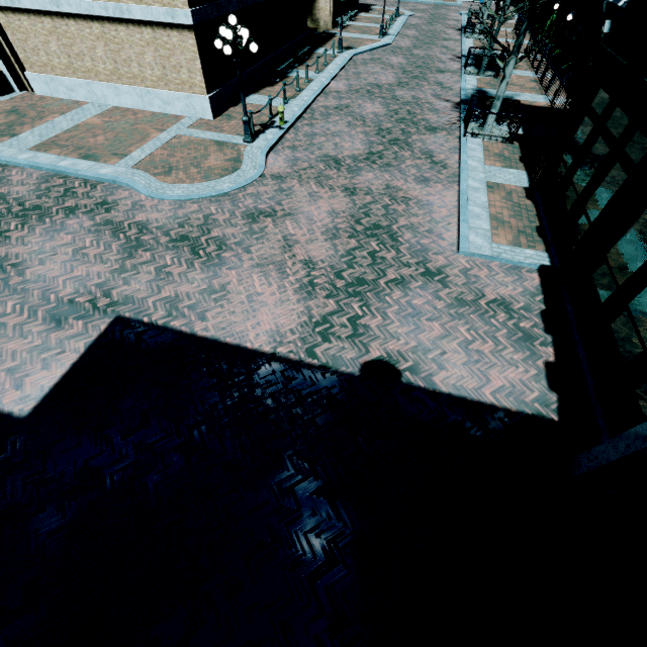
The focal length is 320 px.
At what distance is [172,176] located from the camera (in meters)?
11.3

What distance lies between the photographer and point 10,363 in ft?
21.2

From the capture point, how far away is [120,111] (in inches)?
576

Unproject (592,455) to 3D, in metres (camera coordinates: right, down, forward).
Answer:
(4.13, 2.02, 4.96)

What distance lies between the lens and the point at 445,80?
1962 cm

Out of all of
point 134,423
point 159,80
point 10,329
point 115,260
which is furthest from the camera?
point 159,80

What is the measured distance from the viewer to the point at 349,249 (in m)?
9.07

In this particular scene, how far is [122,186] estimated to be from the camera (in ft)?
35.5

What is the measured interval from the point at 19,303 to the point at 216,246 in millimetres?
4635

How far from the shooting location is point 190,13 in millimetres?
11688

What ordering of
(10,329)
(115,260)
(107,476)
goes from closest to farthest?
(107,476)
(10,329)
(115,260)

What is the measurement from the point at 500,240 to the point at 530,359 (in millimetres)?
4080

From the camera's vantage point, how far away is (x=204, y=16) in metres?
12.4

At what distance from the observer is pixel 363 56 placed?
22.7 metres

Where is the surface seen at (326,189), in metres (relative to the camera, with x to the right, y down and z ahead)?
(0.09, -4.59, 11.08)

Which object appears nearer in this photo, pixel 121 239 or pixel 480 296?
pixel 480 296

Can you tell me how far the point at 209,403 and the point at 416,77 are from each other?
2295cm

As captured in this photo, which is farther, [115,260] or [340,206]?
[340,206]

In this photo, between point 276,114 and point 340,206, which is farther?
point 276,114

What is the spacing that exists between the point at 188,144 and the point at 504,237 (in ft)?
39.3

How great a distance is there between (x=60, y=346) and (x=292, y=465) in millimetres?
5498

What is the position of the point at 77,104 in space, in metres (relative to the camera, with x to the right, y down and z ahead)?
(-11.44, -10.17, 15.03)

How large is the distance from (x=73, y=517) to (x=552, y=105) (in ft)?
78.5
